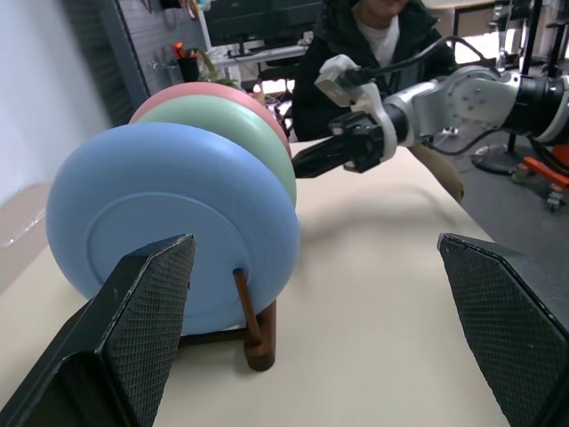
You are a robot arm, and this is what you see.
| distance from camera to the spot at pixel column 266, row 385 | 26.9 cm |
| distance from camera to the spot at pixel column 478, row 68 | 35.9 cm |
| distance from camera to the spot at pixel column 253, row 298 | 26.5 cm |
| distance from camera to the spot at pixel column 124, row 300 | 6.4 cm |
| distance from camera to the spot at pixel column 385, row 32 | 93.3 cm |
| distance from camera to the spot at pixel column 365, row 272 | 36.4 cm |
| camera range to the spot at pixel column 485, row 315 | 7.9 cm |
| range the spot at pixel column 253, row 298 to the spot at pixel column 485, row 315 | 20.3 cm |
